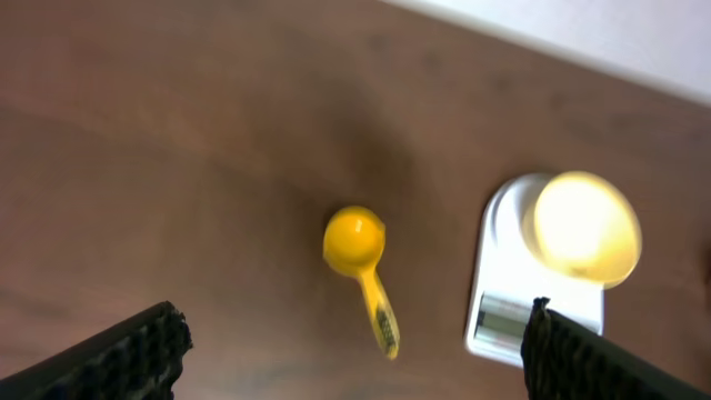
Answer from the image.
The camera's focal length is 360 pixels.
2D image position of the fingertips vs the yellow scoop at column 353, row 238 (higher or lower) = lower
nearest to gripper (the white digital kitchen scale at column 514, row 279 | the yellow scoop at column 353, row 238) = the yellow scoop
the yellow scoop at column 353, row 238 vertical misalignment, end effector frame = down 136 mm
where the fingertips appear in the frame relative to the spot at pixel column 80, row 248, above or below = below
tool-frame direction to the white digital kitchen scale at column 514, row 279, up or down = down
